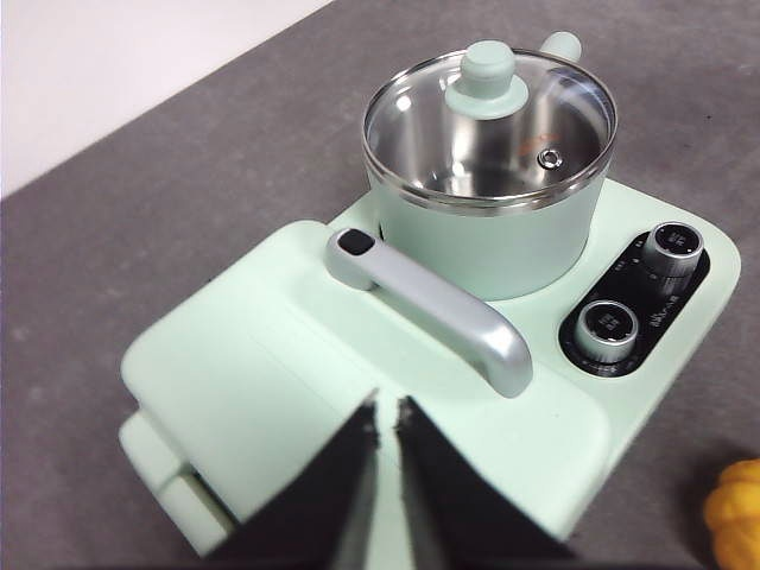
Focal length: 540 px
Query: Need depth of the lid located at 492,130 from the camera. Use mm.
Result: 329 millimeters
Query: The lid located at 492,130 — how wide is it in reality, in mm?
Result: 103 millimeters
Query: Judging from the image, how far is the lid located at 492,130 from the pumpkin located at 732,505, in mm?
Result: 250 millimeters
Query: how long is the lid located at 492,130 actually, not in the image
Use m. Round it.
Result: 0.15 meters
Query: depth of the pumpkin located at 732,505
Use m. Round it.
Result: 0.29 meters
